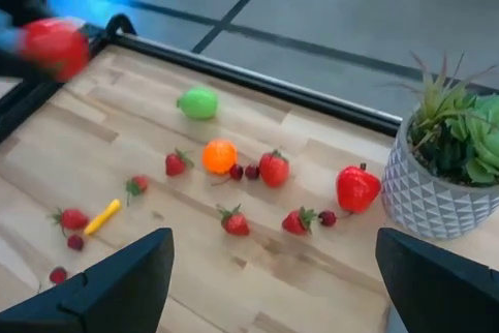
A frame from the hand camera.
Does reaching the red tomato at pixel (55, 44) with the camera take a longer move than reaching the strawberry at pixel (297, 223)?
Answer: no
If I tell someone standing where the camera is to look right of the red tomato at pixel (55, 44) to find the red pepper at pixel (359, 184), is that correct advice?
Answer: yes
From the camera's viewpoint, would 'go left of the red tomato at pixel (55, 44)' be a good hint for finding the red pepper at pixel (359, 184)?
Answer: no
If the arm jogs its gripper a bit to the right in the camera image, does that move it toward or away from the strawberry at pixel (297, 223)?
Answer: toward
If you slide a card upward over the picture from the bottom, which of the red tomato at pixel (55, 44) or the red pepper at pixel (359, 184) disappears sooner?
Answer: the red pepper
